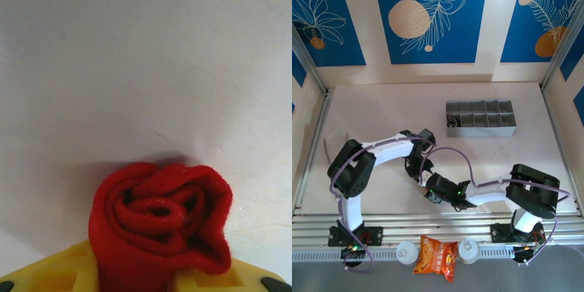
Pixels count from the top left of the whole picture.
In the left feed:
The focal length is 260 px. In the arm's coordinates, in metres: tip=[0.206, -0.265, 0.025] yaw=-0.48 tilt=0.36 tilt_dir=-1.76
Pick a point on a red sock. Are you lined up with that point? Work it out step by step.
Red sock: pixel (159, 218)
Where the gripper would land: (133, 228)
Offset right in the picture ~ 0.007 m
Offset up in the picture ~ 0.028 m
Picture right, in the arm's axes = (cos(yaw), sin(yaw)) = (cos(-0.48), sin(-0.48)) = (0.887, -0.462)
Picture up, in the arm's axes = (-sin(yaw), cos(yaw)) = (0.462, 0.887)
Move = offset right * picture right + offset up * picture up = 0.007 * (0.887, -0.462) + 0.028 * (0.462, 0.887) = (0.019, 0.022) m
New position = tip + move = (0.206, -0.265) + (0.019, 0.022) = (0.225, -0.243) m
Length of the move = sqrt(0.019**2 + 0.022**2) = 0.029 m
Lined up (within 0.02 m)? 0.029 >= 0.02, so no
